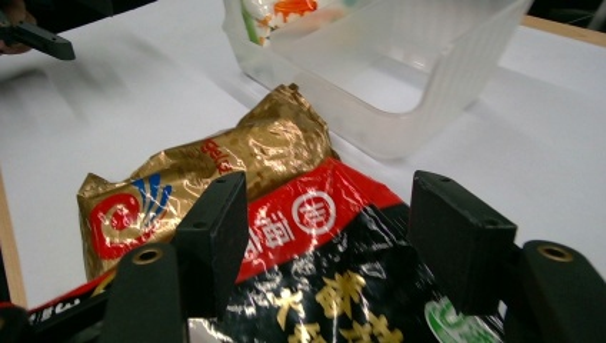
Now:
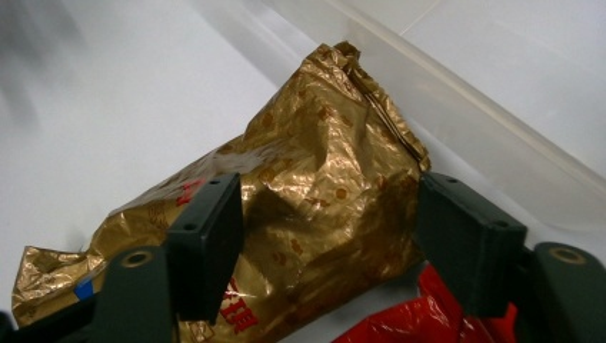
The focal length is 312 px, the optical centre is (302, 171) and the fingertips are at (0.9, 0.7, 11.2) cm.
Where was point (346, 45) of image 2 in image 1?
[293, 84]
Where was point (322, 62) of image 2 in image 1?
[281, 89]
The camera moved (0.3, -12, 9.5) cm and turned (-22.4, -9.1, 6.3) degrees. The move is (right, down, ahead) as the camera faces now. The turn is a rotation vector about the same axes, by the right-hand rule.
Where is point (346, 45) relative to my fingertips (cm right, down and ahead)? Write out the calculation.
Match in image 1: (293, 84)
Lens distortion: small
Corrected for the turn = (293, 84) rotated by (22.4, 9.1, -6.3) degrees = (327, -75)
Parallax in y = -75 - 45 = -120 px
Pixels from centre = -75 - 171 = -246 px
Depth = (focal length * move down - pixels from centre * move ahead) / parallax = (312 * (-12) - (-246) * 9.5) / (-120) = (-3744 - (-2337)) / (-120) = -1407 / (-120) = 11.7 cm
Right of the camera = (x - centre x) * depth / focal length = (346 - 302) * 11.7 / 312 = 1.6 cm
Down from the camera = (y - centre y) * depth / focal length = (45 - 171) * 11.7 / 312 = -4.7 cm
Offset = (right, down, depth) - fingertips = (1.6, -4.7, 11.7) - (0.9, 0.7, 11.2) = (0.7, -5.4, 0.5) cm
Between the fingers? no
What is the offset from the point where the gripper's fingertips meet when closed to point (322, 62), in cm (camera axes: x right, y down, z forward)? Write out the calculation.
Match in image 1: (281, 89)
Lens distortion: small
Corrected for the turn = (281, 89) rotated by (22.4, 9.1, -6.3) degrees = (314, -64)
Parallax in y = -64 - 62 = -126 px
Pixels from centre = -64 - 171 = -235 px
Depth = (focal length * move down - pixels from centre * move ahead) / parallax = (312 * (-12) - (-235) * 9.5) / (-126) = (-3744 - (-2232.5)) / (-126) = -1511.5 / (-126) = 12.0 cm
Right of the camera = (x - centre x) * depth / focal length = (322 - 302) * 12.0 / 312 = 0.8 cm
Down from the camera = (y - centre y) * depth / focal length = (62 - 171) * 12.0 / 312 = -4.2 cm
Offset = (right, down, depth) - fingertips = (0.8, -4.2, 12.0) - (0.9, 0.7, 11.2) = (-0.1, -4.9, 0.8) cm
Between the fingers? no
